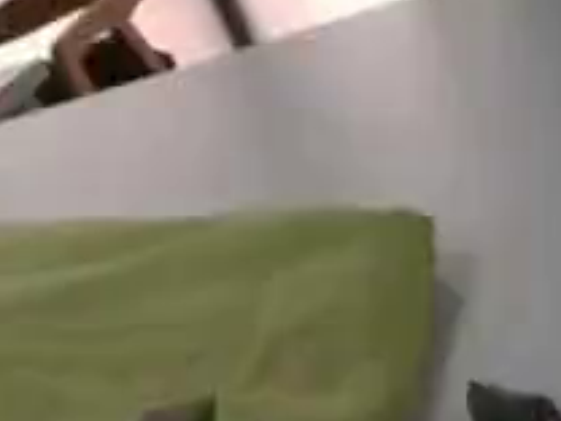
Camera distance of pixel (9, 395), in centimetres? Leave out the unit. 29.2
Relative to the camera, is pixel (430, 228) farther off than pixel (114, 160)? No.
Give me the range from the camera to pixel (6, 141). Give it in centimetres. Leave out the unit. 71.8
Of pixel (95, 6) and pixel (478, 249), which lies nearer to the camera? pixel (478, 249)
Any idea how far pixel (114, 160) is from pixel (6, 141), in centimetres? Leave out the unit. 19.9
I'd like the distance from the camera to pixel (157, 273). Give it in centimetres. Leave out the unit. 31.9
